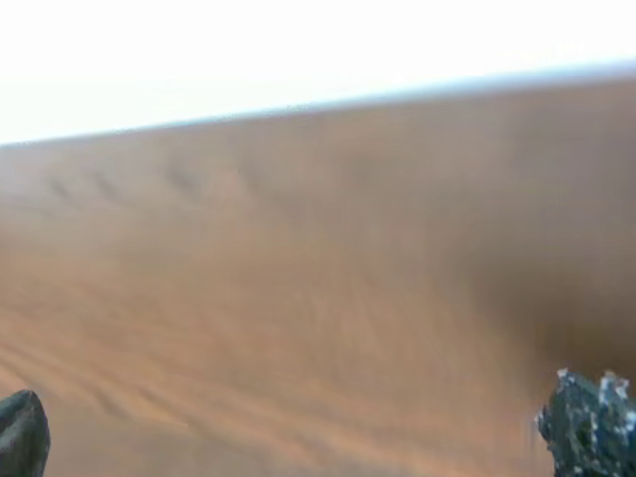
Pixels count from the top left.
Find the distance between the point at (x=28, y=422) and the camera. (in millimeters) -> 85
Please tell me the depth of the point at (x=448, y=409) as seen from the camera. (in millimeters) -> 298
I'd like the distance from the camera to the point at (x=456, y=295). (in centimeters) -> 34.0
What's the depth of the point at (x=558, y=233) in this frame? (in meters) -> 0.342
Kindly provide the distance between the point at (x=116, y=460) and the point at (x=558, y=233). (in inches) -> 13.6
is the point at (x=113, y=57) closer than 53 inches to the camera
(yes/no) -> yes
